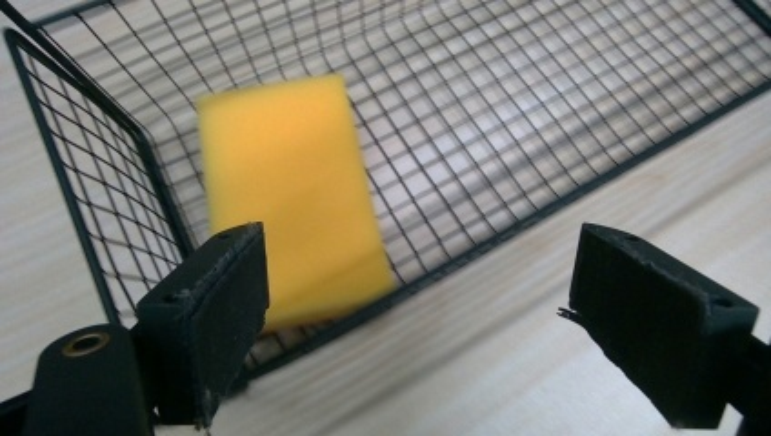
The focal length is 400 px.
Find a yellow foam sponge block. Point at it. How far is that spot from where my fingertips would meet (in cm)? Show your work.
Where the fingertips would meet: at (419, 244), depth ≈ 11.4 cm
Yellow foam sponge block: at (284, 177), depth ≈ 18.0 cm
Forward = object depth − fingertip depth = 18.0 − 11.4 = 6.6 cm
Right of the fingertips ≈ -5.6 cm
Down from the fingertips ≈ -2.6 cm
Straight-line distance = √(forward² + right² + down²) = √(6.6² + (-5.6)² + (-2.6)²) = 9.0 cm
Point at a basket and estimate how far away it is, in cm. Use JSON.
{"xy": [520, 97], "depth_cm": 22.3}
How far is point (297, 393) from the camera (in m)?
0.177
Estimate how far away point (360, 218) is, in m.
0.177
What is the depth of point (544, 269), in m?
0.196
